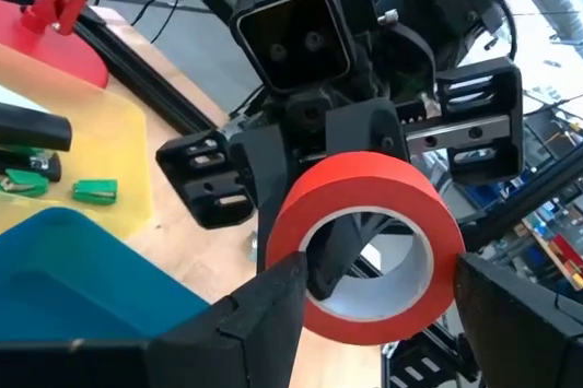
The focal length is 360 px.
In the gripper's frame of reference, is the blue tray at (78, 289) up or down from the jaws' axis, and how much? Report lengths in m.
Move the gripper 0.118 meters down.
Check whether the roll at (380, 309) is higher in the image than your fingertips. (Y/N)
N.
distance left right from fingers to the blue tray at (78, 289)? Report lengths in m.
About 0.239 meters to the left, I think.
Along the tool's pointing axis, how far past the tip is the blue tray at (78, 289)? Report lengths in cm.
15.8 centimeters more.
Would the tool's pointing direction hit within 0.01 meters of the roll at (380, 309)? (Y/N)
N.
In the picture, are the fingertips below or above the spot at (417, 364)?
The fingertips appear above the spot at (417, 364) in the picture.
